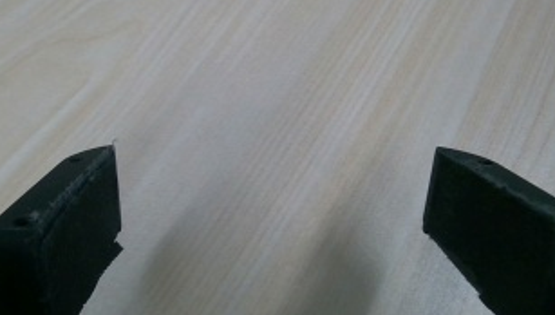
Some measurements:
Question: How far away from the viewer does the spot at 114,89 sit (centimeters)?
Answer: 14.1 cm or so.

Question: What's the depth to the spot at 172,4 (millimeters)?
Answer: It's 160 mm away.

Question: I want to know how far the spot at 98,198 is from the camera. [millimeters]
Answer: The spot at 98,198 sits about 80 mm away.

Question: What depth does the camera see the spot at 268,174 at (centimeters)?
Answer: Around 13.3 cm.

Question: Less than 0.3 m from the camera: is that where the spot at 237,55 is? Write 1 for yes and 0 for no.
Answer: 1

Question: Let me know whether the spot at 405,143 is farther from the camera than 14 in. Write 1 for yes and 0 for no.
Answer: 0

